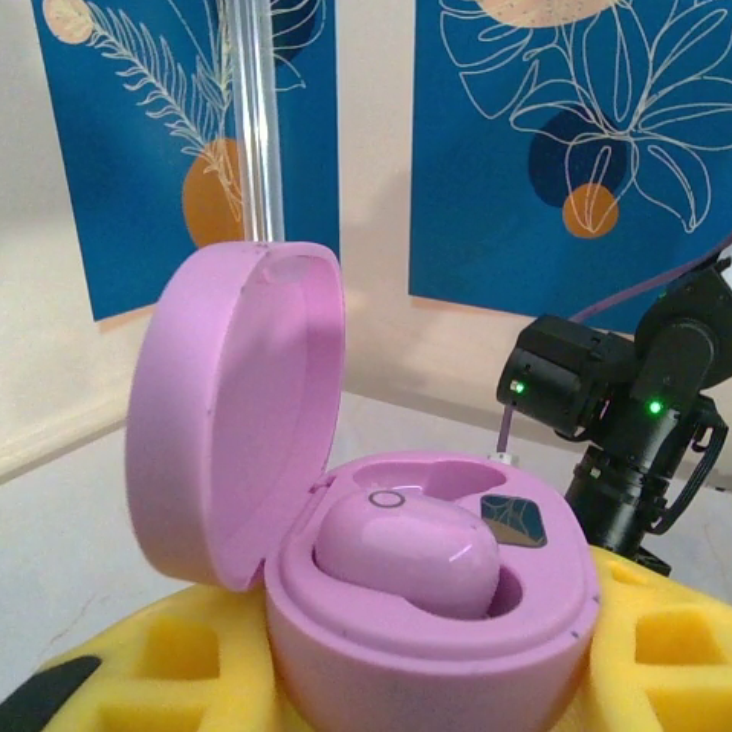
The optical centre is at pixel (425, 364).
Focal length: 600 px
<question>How many mm is the seated earbud from the camera along each axis? The axes are x right, y down, z forward; give signed x, y, z.</question>
<answer>-2, 20, 63</answer>
<question>Where in 3D space is the small dark shiny square, relative to the camera? Use the camera axes x right, y down, z forward and give the answer in mm.</question>
<answer>12, 21, 80</answer>
